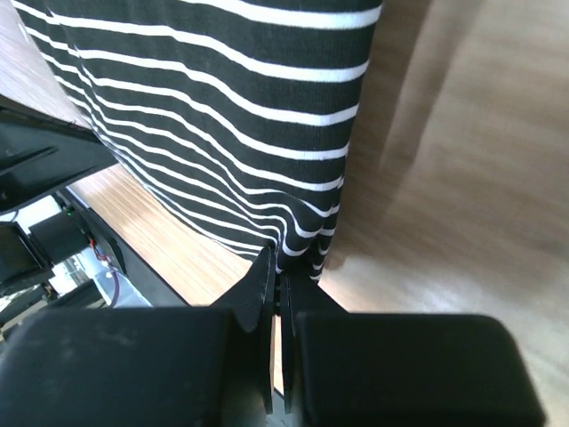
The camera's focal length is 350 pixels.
pixel (384, 385) distance from lens = 3 cm.
pixel (83, 192) depth beyond pixel (180, 100) = 31 cm.
pixel (452, 281) distance from viewpoint = 10 cm.
depth to pixel (404, 256) = 11 cm.
sensor-to-pixel (417, 245) distance = 11 cm.
